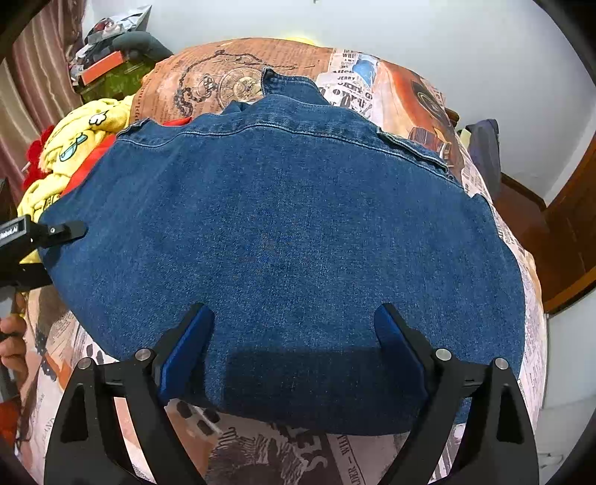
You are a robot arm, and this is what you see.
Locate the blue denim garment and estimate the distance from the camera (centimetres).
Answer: 291,239, 12.7 cm
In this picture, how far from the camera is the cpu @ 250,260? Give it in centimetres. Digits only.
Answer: no cpu in this image
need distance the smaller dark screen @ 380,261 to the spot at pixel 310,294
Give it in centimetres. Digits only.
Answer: not visible
